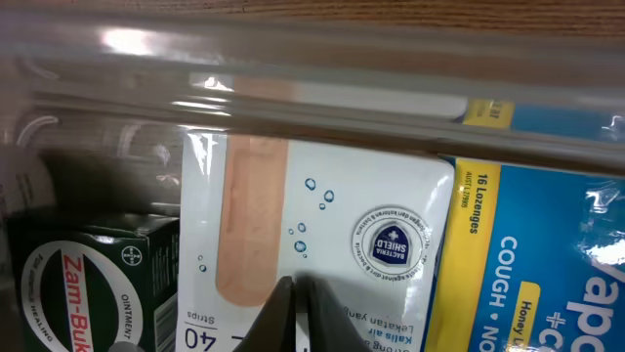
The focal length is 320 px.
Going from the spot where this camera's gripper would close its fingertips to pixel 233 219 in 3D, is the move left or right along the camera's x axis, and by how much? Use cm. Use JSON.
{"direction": "left", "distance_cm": 2.4}

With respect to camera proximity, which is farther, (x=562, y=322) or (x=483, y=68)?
(x=483, y=68)

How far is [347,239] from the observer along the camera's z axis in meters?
0.094

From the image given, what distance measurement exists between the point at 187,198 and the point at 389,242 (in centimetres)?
6.6

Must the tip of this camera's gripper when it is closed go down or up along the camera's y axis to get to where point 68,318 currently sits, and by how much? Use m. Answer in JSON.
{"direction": "down", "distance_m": 0.022}

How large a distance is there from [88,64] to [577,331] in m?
0.211

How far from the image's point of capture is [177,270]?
0.425 ft

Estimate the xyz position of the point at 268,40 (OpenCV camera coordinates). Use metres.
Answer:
(-0.017, -0.056, 0.132)

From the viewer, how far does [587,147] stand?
0.115m

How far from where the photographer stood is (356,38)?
0.125 meters

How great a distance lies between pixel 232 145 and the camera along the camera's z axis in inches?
3.94

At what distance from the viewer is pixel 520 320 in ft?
0.289

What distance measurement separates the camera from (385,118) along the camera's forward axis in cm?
12.8

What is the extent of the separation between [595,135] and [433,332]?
0.094 metres

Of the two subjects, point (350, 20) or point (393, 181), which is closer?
point (393, 181)

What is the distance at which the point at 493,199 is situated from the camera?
86 millimetres

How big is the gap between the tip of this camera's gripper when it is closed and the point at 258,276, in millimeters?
18

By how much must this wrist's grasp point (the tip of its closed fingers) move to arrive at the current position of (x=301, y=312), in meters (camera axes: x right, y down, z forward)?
(-0.002, 0.007, 0.003)

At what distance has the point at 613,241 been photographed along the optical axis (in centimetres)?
8.3

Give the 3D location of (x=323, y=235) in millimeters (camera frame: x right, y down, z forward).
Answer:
(4, 18, 96)

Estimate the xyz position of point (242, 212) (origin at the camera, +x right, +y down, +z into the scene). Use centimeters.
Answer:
(-2.1, 1.2, 10.1)

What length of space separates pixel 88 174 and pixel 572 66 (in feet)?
0.689

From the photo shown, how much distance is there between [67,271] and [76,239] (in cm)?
1.4

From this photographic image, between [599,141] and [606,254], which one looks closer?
[606,254]

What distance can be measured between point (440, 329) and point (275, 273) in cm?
5.2
